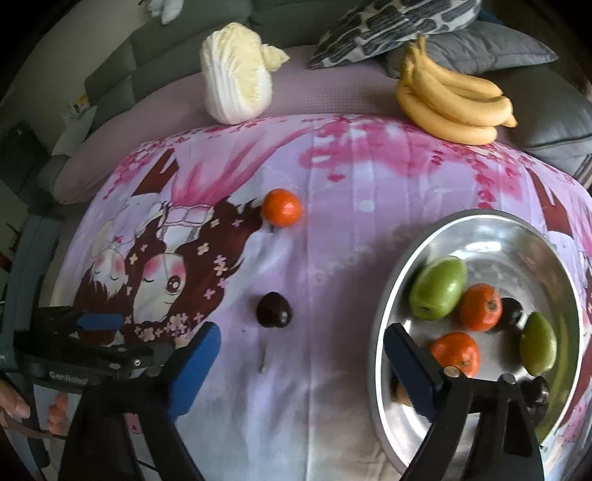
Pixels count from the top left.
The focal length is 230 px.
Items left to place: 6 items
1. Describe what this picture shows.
Gripper arms reach over a pink cartoon-print cloth with a metal bowl of fruit, some loose fruit, a bunch of bananas and a cabbage, with a sofa behind.
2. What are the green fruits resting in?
The round metal bowl.
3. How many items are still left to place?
There are 6 items left to place.
4. I'm checking: the pink cartoon-print cloth at x=333, y=259 further than 120 mm from the camera?
yes
5. As seen in the photo, which lies farther from the camera: the dark round cherry at x=274, y=315 or the surface at x=118, y=285?
Ranking the dark round cherry at x=274, y=315 and the surface at x=118, y=285 by depth, the farther comes out as the surface at x=118, y=285.
6. Judging by depth only, is the orange tangerine at x=282, y=212 nearer to the viewer than the surface at x=200, y=159?
yes
